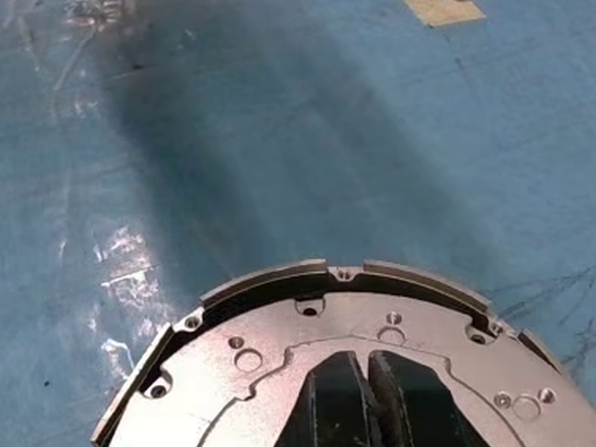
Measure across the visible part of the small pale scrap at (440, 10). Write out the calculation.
Actual size ~ 3.0 cm
Endpoints: (406, 6), (485, 16)
Size in the image = sqrt((485 - 406)**2 + (16 - 6)**2) = 80 px
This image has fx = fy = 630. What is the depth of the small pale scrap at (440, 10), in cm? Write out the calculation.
Depth = focal length * actual size / size in the image = 630 * 3.0 / 80 = 23.6 cm
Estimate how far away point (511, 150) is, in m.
0.198
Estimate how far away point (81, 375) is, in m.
0.158
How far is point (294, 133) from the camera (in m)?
0.204
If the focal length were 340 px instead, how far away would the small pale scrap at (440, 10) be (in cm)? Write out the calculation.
Depth = focal length * actual size / size in the image = 340 * 3.0 / 80 = 12.8 cm
